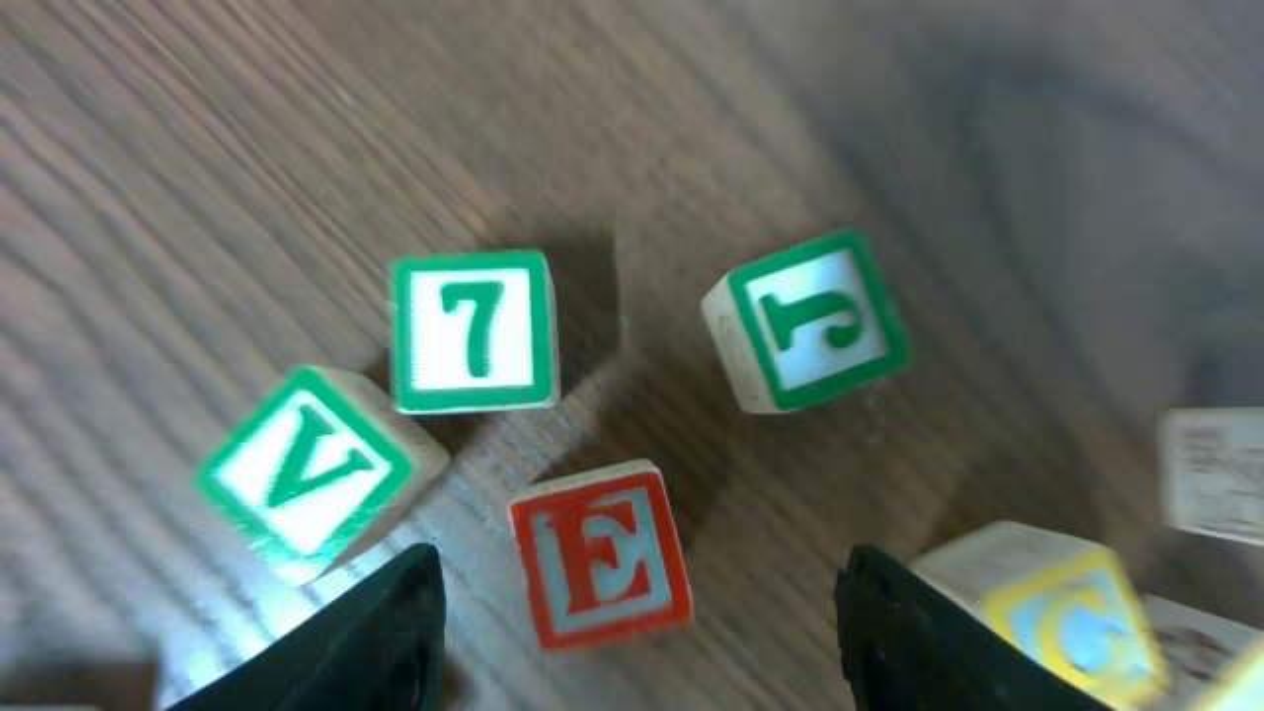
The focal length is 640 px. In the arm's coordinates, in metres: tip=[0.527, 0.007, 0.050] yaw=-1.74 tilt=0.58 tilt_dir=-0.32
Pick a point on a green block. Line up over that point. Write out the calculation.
Green block: at (796, 309)
Where the gripper would land: (618, 552)
Error right in the picture ≈ 0.035 m
Error up in the picture ≈ 0.047 m
Picture right, in the arm's axes = (cos(yaw), sin(yaw)) = (cos(-1.74), sin(-1.74)) = (-0.168, -0.986)
Picture up, in the arm's axes = (-sin(yaw), cos(yaw)) = (0.986, -0.168)
Move = error right × picture right + error up × picture up = 0.035 × (-0.168, -0.986) + 0.047 × (0.986, -0.168) = (0.040, -0.042) m
Goal = tip + move = (0.527, 0.007) + (0.040, -0.042) = (0.567, -0.035) m
Length of the move = √(0.040² + (-0.042)²) = 0.058 m
Lined up to begin with (within 0.02 m)? 0.058 ≥ 0.02, so no
